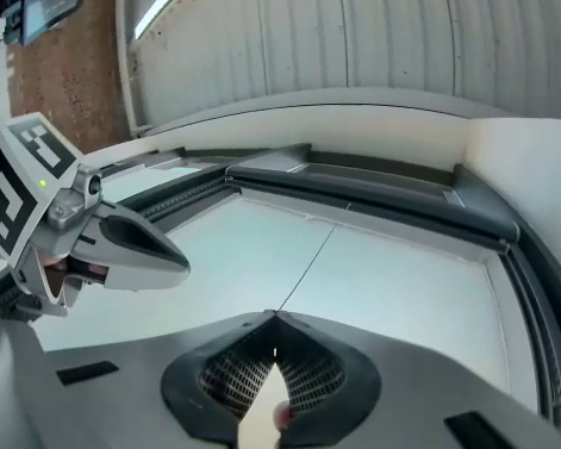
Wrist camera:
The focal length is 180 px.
Point (306, 124) vs point (169, 150): is the first one nearer the camera? Yes or no? -> yes
Which is nearest the camera out of point (197, 142) and point (291, 298)? -> point (291, 298)
I need the actual distance from point (335, 153) to point (306, 124), not the on-screen one. -> about 26.7 centimeters
From where the camera stands, is point (154, 148) or point (307, 130) closer? -> point (307, 130)
Give me the range from the camera to point (335, 153). -> about 105.7 centimeters
Not the pixel distance, the real one: how far is point (291, 298) from point (169, 150)? -> about 224.6 centimeters
I need the actual distance from point (197, 142) to point (307, 130), not the on-screen one. -> about 130.4 centimeters
